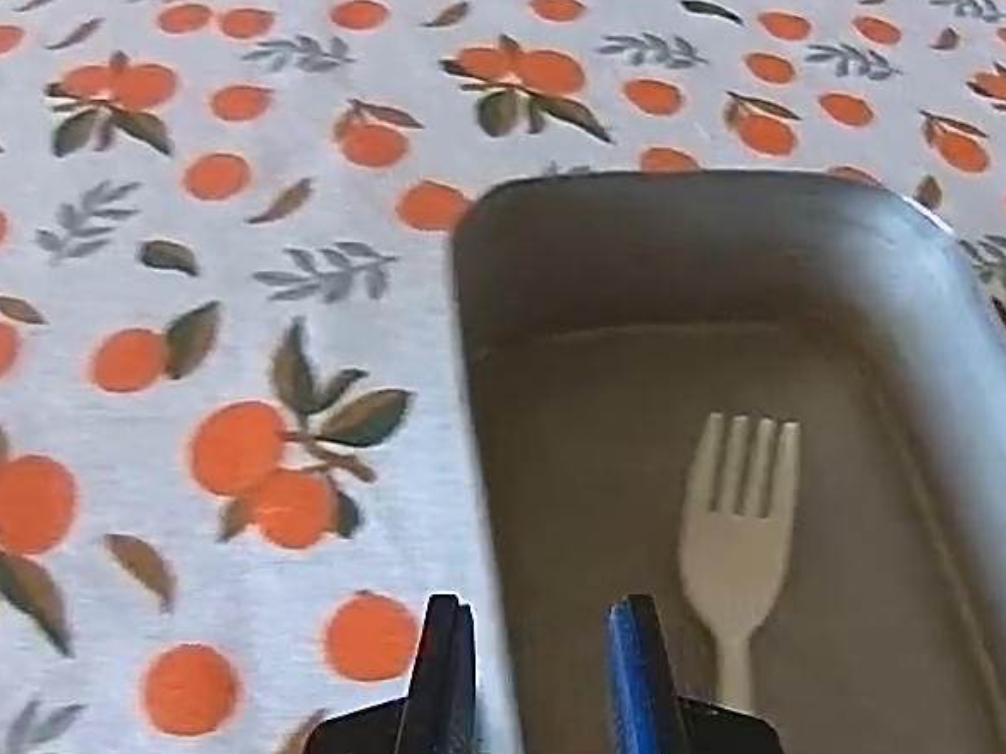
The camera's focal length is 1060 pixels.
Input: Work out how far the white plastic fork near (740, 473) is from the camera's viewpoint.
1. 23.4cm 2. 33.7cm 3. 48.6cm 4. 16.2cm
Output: 1
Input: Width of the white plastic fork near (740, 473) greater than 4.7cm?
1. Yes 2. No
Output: 2
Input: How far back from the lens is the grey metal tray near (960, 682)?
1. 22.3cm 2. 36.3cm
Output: 1
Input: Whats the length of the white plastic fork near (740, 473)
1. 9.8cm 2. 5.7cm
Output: 2
